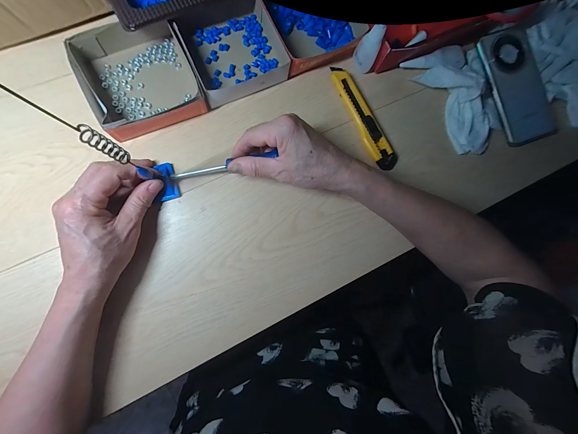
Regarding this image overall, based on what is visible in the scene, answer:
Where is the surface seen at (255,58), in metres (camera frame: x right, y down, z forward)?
(-0.046, -0.216, 0.350)

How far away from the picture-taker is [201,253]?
0.316m

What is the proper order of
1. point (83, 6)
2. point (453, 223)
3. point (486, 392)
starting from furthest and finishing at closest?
1. point (83, 6)
2. point (453, 223)
3. point (486, 392)

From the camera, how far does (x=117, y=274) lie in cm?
26.8

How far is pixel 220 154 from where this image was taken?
334mm

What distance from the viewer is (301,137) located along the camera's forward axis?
0.262 m

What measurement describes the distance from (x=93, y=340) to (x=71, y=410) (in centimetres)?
6.1

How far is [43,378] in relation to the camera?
0.752ft

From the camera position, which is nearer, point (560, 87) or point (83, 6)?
point (83, 6)

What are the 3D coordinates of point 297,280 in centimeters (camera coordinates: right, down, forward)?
(1.1, 8.1, 32.3)

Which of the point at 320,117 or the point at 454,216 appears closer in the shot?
the point at 454,216

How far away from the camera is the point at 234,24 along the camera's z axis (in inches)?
13.82

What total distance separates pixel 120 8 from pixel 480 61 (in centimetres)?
48.0

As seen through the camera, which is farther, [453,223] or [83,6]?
[83,6]

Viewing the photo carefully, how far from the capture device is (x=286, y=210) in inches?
13.15

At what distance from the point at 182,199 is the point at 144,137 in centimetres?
9.3

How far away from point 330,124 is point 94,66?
12.15 inches

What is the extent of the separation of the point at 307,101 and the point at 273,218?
0.555 ft

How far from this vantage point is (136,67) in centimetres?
32.9

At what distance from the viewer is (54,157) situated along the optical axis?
0.305 m

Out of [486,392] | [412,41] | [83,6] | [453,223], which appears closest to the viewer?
[486,392]

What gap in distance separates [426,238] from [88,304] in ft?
1.172

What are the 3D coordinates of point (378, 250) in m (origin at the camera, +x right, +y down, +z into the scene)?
(0.121, 0.045, 0.345)
